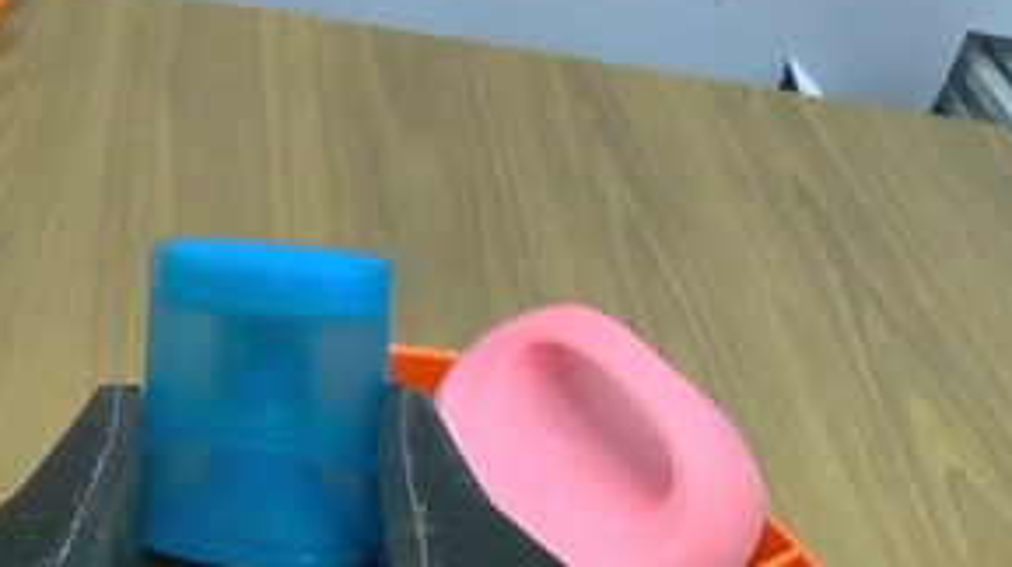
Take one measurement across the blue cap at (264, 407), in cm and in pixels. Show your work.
Actual size ≈ 2.4 cm
Endpoints: (145, 401), (375, 413)
Size in pixels = sqrt((375 - 145)^2 + (413 - 401)^2) = 230 px
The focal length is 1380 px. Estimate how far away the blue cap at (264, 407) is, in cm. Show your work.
Distance from the camera = focal length * actual size / size in pixels = 1380 * 2.4 / 230 = 14.4 cm
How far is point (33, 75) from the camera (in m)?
0.454
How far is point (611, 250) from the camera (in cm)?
45.0
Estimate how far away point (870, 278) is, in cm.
47.0
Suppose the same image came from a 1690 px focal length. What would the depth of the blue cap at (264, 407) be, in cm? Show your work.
Distance from the camera = focal length * actual size / size in pixels = 1690 * 2.4 / 230 = 17.6 cm
